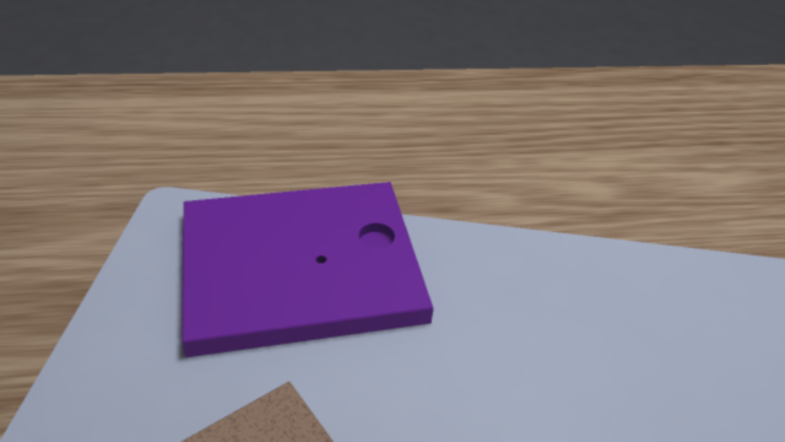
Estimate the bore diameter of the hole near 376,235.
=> 14 millimeters
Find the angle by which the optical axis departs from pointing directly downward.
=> 47°
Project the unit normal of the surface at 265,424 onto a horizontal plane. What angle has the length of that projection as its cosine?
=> 90°
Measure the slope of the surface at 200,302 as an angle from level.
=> 0°
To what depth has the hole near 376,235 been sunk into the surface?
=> 5 millimeters
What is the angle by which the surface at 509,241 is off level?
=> 0°
